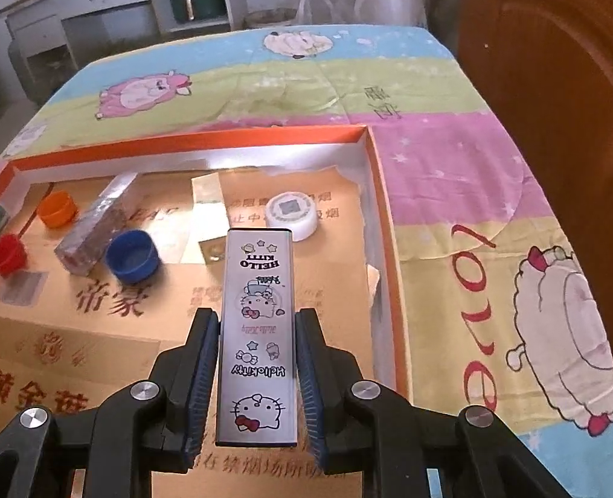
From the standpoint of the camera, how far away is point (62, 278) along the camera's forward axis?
197 millimetres

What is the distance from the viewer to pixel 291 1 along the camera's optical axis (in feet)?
5.299

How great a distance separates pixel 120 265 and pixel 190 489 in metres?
0.127

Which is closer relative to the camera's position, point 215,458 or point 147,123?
point 215,458

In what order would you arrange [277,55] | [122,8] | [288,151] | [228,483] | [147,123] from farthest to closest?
1. [122,8]
2. [277,55]
3. [147,123]
4. [288,151]
5. [228,483]

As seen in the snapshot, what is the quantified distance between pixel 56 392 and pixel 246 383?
0.125 meters

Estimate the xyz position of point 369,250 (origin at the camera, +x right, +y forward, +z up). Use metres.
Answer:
(0.034, 0.200, -0.001)

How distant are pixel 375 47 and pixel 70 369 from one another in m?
0.447

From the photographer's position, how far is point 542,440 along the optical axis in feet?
0.442

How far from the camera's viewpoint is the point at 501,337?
0.171 metres

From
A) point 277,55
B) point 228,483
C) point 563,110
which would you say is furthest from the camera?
point 563,110

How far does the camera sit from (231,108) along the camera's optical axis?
31.8 cm

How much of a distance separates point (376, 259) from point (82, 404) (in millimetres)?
169

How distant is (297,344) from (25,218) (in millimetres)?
262

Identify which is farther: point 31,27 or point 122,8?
point 122,8

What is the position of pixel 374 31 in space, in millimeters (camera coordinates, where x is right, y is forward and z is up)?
(101, 443, 292)

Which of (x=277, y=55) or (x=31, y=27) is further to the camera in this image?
(x=31, y=27)

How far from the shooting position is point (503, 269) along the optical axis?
7.76 inches

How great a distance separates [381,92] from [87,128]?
0.303 m

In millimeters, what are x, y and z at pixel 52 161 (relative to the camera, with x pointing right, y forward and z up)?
(-206, 248, 70)

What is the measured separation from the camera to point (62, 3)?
1.142 m

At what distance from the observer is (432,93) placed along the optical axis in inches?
12.82

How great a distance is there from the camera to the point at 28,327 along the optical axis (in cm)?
17.6
